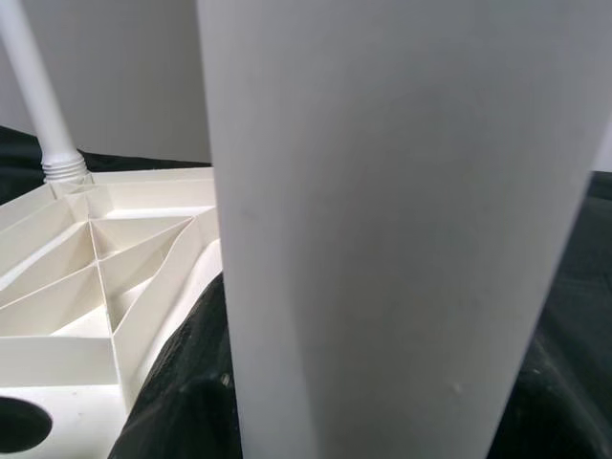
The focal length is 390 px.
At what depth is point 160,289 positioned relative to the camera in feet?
0.956

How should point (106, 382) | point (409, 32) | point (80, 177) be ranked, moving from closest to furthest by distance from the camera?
1. point (409, 32)
2. point (106, 382)
3. point (80, 177)

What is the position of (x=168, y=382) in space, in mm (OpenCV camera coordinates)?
(-21, 24, 59)

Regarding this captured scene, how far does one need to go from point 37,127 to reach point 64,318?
29.7 centimetres

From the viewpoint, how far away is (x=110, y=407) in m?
0.214

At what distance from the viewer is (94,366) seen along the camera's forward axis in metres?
0.236

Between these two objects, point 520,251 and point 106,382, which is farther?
point 106,382

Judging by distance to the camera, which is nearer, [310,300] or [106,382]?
[310,300]

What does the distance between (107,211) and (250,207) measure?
47.7 centimetres

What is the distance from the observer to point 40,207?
44.6cm

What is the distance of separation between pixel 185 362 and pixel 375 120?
0.046 meters

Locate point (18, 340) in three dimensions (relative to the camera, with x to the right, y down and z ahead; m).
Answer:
(-0.182, 0.074, 0.243)

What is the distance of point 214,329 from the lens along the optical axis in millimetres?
66

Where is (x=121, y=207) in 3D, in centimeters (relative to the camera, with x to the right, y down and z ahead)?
(-22.6, -2.1, 47.2)

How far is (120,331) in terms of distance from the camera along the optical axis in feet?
0.785

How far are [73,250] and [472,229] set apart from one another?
418 millimetres

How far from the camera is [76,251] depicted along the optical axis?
0.382 meters

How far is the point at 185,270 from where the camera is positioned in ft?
1.083

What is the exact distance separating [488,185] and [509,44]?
0.017 meters

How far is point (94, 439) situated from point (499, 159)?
22.8cm

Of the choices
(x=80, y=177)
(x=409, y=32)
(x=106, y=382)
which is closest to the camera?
(x=409, y=32)

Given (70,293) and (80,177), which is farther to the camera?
(80,177)

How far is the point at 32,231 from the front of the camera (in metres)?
0.411
